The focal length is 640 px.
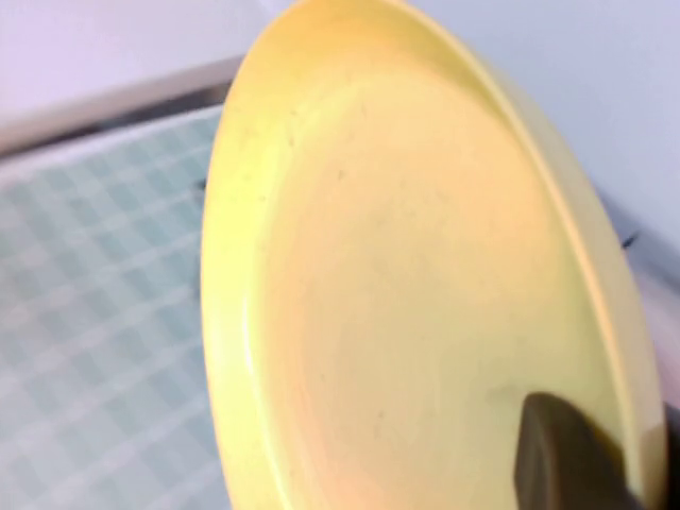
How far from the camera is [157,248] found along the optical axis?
0.609m

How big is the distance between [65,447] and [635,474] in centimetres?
48.6

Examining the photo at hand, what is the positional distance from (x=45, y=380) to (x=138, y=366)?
2.85 inches

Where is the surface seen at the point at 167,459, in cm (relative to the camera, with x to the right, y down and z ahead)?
(-12.6, 15.2, 49.7)

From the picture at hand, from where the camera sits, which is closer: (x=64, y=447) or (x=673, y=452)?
(x=673, y=452)

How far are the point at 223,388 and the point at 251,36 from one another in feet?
2.005

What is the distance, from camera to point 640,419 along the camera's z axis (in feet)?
0.302

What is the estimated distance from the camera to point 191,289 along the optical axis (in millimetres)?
587

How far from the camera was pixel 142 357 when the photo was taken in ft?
1.786

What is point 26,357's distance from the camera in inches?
20.94

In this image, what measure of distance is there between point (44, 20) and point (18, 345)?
0.386 metres

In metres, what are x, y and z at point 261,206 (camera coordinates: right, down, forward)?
(-0.025, -0.020, 0.227)

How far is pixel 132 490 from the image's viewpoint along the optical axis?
1.577 feet

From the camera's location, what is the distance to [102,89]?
671mm

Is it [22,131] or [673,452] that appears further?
[22,131]

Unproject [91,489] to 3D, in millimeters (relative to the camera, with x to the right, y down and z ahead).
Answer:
(-177, 168, 478)

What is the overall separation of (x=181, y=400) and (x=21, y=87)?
14.42 inches

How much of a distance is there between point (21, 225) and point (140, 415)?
224mm

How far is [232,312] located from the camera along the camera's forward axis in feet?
0.807

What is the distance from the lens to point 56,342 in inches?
21.35

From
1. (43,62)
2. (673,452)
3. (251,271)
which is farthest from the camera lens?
(43,62)

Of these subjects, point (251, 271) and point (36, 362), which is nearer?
point (251, 271)

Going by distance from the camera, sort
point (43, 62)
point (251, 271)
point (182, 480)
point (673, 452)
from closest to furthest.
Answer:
1. point (673, 452)
2. point (251, 271)
3. point (182, 480)
4. point (43, 62)
